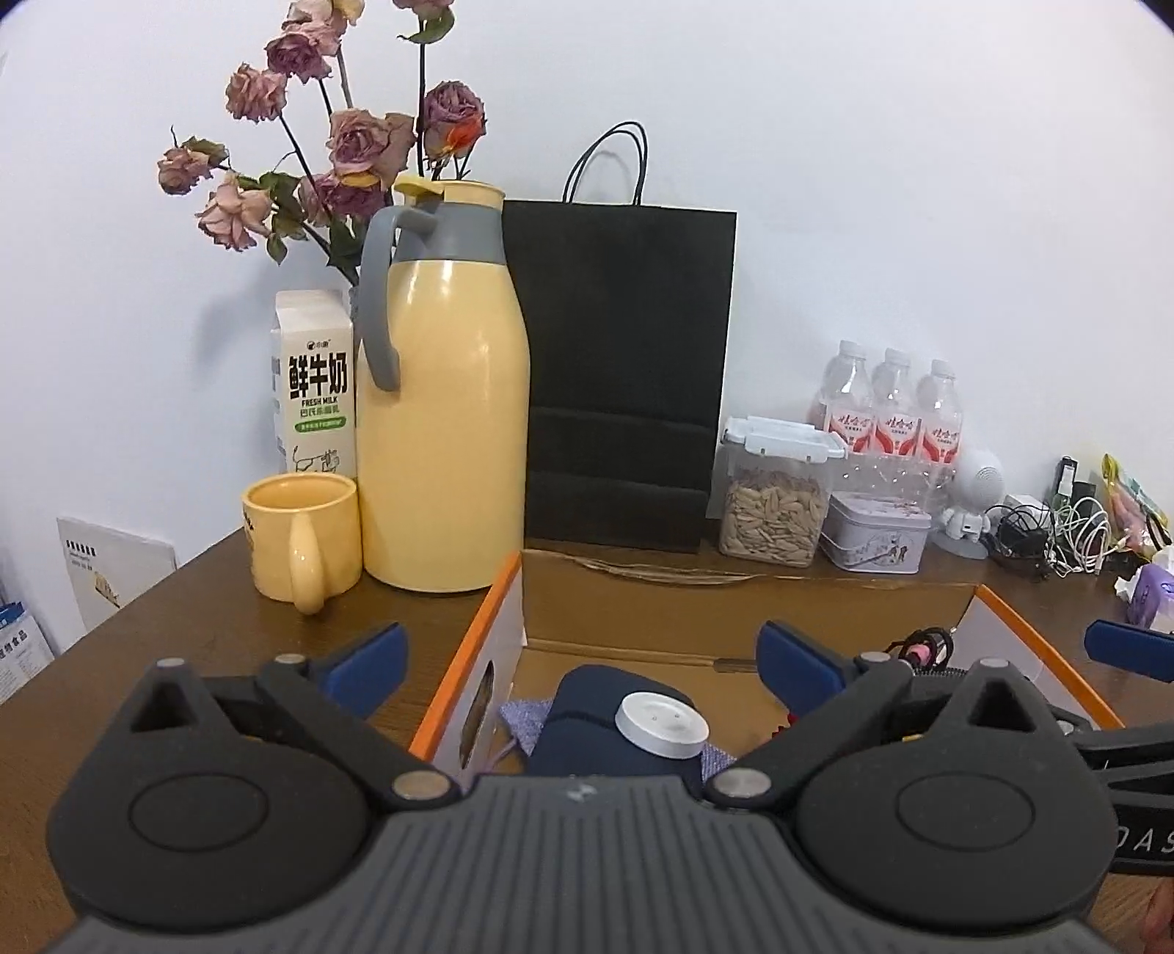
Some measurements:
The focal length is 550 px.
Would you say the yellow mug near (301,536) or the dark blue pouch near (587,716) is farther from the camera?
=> The yellow mug
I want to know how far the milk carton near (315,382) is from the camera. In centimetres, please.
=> 45.8 centimetres
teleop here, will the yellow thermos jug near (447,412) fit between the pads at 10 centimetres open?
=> Nope
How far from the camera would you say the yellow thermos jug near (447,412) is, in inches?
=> 14.8 inches
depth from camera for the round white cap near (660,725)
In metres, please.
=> 0.213 metres
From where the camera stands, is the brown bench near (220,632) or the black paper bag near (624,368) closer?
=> The brown bench
